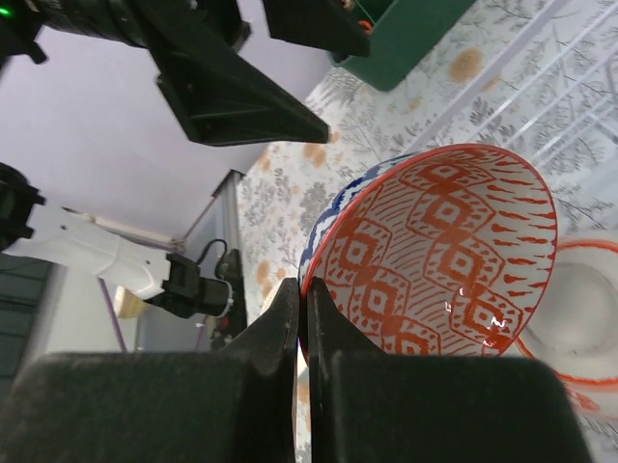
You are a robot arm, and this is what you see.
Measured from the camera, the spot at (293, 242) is 0.58 m away.
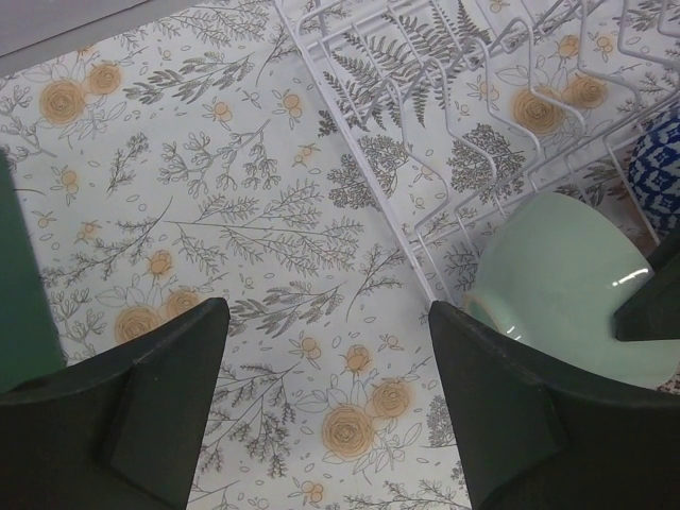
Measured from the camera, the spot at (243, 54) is 0.34 m away.
